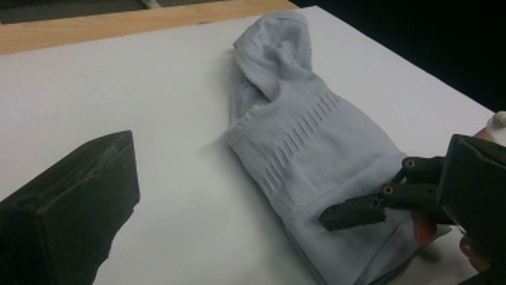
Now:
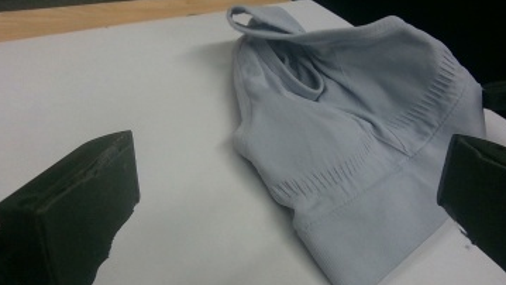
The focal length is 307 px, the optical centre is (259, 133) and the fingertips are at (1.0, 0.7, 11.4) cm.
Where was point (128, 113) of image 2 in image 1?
[137, 118]
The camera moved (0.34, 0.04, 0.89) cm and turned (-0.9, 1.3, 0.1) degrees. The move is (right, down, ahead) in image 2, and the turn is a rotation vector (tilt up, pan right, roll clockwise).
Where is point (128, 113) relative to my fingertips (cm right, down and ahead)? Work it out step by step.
Match in image 1: (137, 118)
Lens distortion: small
Corrected for the turn = (137, 118) rotated by (0.9, -1.3, -0.1) degrees = (129, 113)
Disparity in x = 129 - 128 = 1 px, too small to triangulate
Depth ≈ 27.3 cm
Right of the camera = (x - centre x) × depth / focal length = (128 - 259) × 27.3 / 307 = -11.6 cm
Down from the camera = (y - centre y) × depth / focal length = (113 - 133) × 27.3 / 307 = -1.8 cm
From the fingertips = (right, down, depth) - fingertips = (-11.6, -1.8, 27.3) - (1.0, 0.7, 11.4) = (-12.6, -2.5, 15.9) cm
Is that point where the fingertips would close? no
